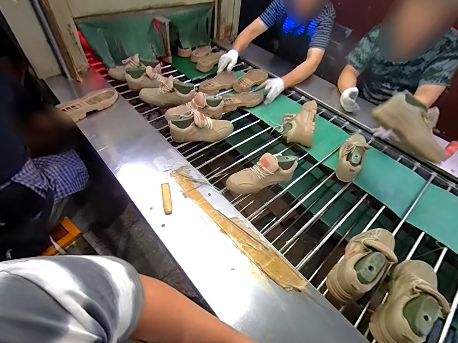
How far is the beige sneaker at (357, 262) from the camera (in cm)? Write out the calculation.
Edge pixels: (391, 232), (328, 298)
Physical size parallel to the image plane: about 25.0 cm
Apparent size = sqrt((391 - 328)^2 + (298 - 232)^2) = 91 px
Focal length: about 230 px
Depth = focal length * physical size / apparent size = 230 * 25.0 / 91 = 63.2 cm
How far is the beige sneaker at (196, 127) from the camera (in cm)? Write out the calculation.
Edge pixels: (168, 125), (233, 125)
Physical size parallel to the image plane: about 26.9 cm
Apparent size = 233 - 168 = 65 px
Depth = focal length * physical size / apparent size = 230 * 26.9 / 65 = 95.2 cm
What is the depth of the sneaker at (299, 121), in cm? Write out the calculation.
Edge pixels: (308, 101), (308, 147)
Physical size parallel to the image plane: about 21.1 cm
Apparent size = 147 - 101 = 46 px
Depth = focal length * physical size / apparent size = 230 * 21.1 / 46 = 105.5 cm
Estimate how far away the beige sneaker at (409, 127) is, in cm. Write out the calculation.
Edge pixels: (379, 104), (446, 158)
Physical size parallel to the image plane: about 30.0 cm
Apparent size = sqrt((446 - 379)^2 + (158 - 104)^2) = 86 px
Depth = focal length * physical size / apparent size = 230 * 30.0 / 86 = 80.2 cm
